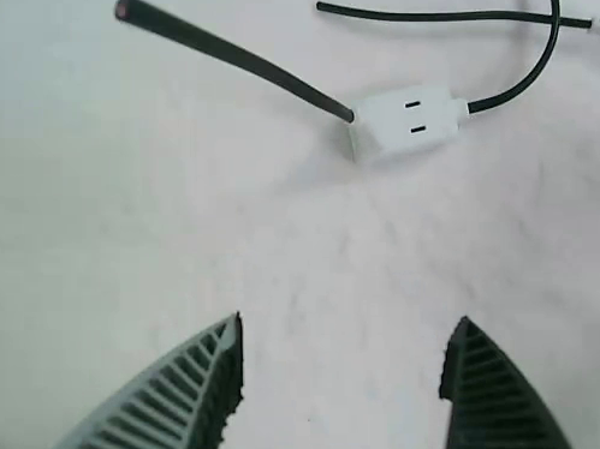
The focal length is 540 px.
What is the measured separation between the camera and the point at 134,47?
0.286m

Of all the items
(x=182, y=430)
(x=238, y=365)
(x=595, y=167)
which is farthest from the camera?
(x=595, y=167)

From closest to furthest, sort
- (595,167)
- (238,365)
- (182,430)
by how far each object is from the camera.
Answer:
(182,430) → (238,365) → (595,167)

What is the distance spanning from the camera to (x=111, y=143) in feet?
0.938

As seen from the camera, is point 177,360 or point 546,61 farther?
point 546,61

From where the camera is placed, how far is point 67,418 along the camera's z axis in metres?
0.284

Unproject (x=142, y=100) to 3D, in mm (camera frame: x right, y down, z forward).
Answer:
(-83, -66, 285)

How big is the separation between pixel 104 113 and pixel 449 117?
178 mm

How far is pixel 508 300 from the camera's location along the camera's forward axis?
271 millimetres

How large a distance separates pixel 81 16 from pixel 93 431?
0.262m

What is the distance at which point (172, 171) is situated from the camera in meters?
0.283

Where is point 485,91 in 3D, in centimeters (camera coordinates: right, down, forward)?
(9.1, -6.5, 27.4)

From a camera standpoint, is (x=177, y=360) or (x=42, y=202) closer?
(x=177, y=360)

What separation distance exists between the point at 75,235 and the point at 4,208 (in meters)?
0.043

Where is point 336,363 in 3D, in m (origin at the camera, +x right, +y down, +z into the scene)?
(0.018, 0.071, 0.275)

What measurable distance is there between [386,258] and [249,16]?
0.469 ft

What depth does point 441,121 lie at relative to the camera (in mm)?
272

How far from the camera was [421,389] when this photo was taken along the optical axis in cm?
27.2

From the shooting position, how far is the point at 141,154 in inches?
11.21

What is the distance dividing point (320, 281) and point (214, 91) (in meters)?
0.113

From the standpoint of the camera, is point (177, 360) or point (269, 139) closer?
point (177, 360)

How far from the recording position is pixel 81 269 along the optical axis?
28.5cm

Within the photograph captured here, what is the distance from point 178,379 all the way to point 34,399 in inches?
8.99
